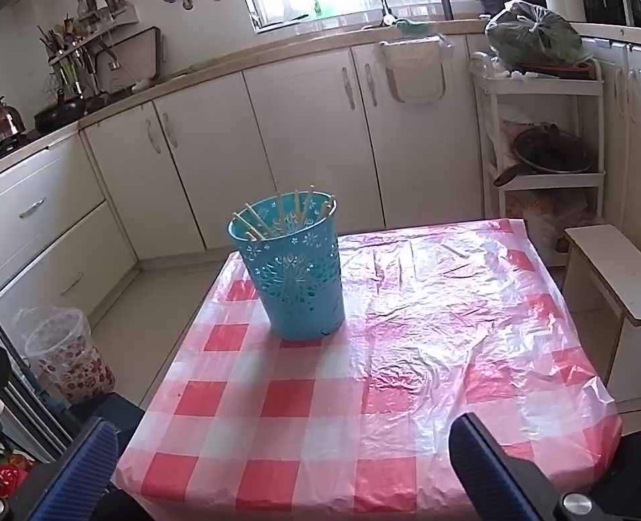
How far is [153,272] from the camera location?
175.7 cm

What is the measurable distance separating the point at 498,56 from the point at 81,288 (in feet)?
5.31

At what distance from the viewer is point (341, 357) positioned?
47.8cm

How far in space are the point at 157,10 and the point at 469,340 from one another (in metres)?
1.98

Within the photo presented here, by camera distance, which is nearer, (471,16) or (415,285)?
(415,285)

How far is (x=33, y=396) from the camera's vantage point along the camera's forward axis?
618mm

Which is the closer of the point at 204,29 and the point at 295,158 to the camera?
the point at 295,158

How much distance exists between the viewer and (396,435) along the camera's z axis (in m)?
0.36

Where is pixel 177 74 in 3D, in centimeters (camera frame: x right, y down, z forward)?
(-63.8, -88.2, 168.8)

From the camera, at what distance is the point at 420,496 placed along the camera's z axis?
29.6 cm

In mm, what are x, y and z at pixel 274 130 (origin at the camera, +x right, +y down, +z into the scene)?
(-150, -450, 1364)

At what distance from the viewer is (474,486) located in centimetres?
9.5

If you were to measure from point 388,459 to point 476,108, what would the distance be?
3.897 feet

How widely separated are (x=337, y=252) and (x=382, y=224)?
1033 millimetres

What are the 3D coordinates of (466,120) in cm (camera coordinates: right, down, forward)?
(48.1, -46.4, 123.2)

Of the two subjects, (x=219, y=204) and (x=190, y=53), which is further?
(x=190, y=53)

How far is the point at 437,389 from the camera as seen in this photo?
401mm

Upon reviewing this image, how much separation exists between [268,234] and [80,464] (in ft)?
1.53

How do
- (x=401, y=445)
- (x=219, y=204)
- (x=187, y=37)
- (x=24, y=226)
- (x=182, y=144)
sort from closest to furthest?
1. (x=401, y=445)
2. (x=24, y=226)
3. (x=182, y=144)
4. (x=219, y=204)
5. (x=187, y=37)

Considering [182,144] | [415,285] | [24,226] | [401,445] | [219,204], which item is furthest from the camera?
[219,204]

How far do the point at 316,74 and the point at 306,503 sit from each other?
1.24 metres

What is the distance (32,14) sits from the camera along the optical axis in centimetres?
147.1

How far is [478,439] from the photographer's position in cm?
9.7
